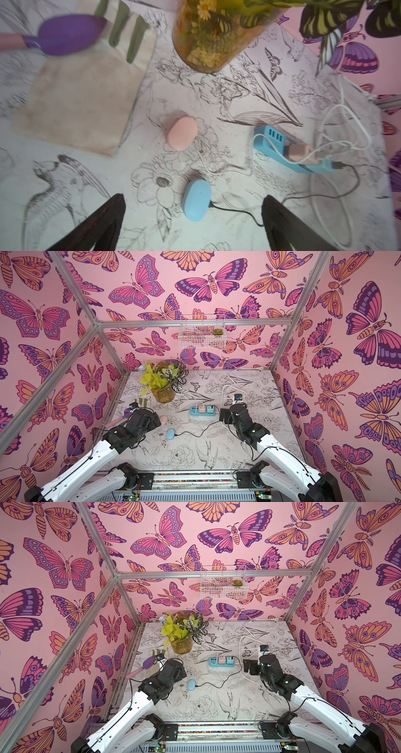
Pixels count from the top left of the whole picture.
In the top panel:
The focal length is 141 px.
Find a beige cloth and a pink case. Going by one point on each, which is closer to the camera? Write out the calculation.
Beige cloth: at (82, 97), depth: about 21.2 cm
Pink case: at (183, 136), depth: about 23.9 cm
Compare the depths: 21.2 < 23.9
Closer to the camera: beige cloth
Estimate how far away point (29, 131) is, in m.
0.19
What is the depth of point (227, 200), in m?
0.27
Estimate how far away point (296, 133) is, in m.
0.38
